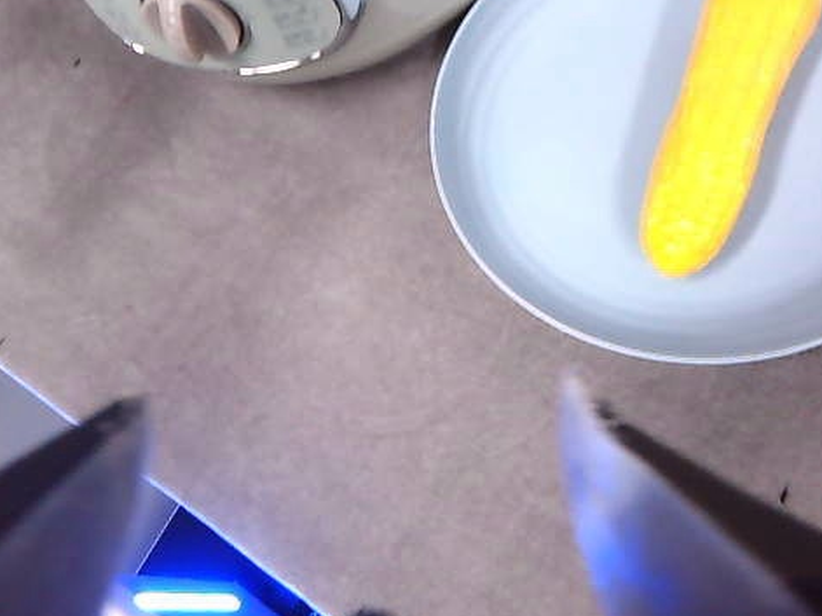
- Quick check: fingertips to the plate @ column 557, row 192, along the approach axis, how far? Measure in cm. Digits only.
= 20.4
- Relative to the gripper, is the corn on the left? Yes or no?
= no
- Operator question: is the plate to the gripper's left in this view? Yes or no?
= no
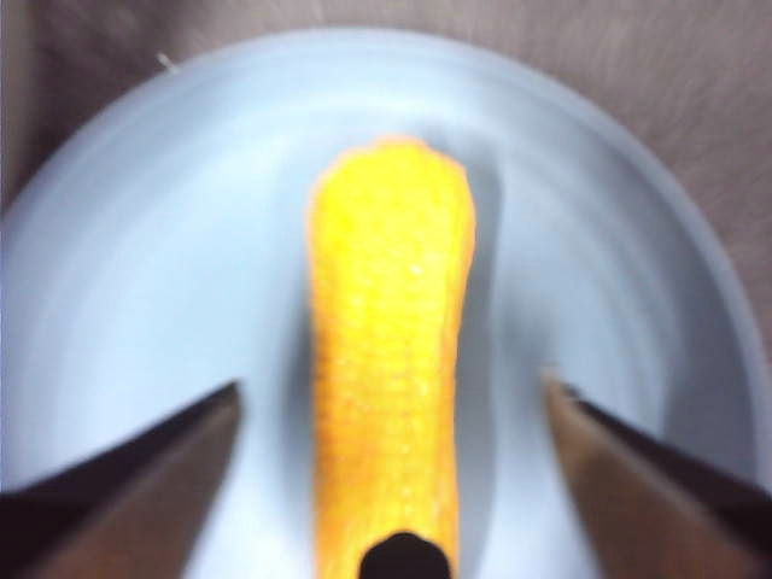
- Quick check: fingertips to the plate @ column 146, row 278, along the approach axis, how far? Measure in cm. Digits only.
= 3.5
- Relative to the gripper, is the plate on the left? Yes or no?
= yes
